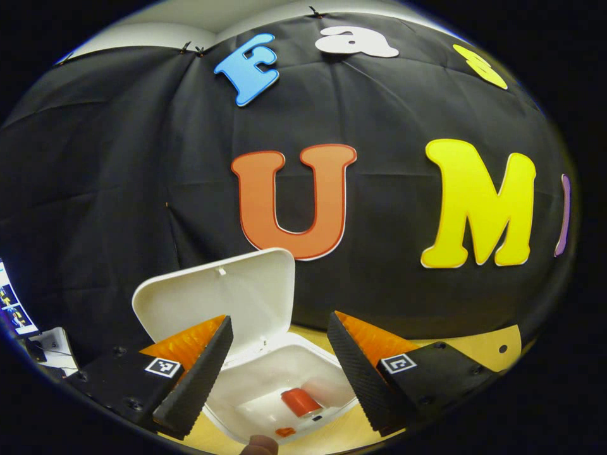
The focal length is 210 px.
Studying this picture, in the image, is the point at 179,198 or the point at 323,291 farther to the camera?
the point at 179,198

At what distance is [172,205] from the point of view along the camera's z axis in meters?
0.54

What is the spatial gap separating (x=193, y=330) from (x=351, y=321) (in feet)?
0.35

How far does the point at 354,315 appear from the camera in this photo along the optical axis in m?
0.44

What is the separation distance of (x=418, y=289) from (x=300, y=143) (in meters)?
0.45

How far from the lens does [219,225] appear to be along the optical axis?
50.4 centimetres

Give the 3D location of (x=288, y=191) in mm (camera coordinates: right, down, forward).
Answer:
(-32, -89, 436)

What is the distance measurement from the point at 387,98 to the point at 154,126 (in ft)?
2.32

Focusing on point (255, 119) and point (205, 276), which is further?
point (255, 119)

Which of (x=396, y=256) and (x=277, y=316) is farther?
(x=396, y=256)

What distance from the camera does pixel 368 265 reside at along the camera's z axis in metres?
0.41

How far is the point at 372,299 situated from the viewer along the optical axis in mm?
419

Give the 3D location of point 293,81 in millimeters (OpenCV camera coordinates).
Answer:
(-13, -432, 394)

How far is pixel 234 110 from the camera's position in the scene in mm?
452

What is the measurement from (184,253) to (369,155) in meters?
0.62

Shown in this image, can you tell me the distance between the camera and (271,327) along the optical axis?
9.94 inches

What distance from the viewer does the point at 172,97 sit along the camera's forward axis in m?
0.49

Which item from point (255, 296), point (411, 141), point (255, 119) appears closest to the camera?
point (255, 296)

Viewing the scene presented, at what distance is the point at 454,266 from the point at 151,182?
2.858 ft

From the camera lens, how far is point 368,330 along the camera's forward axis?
0.11 m

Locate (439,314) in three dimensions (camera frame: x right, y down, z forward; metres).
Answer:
(0.349, 0.239, 0.376)

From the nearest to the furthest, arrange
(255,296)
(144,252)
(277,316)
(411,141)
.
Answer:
(255,296) < (277,316) < (411,141) < (144,252)

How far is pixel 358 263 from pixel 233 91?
631mm
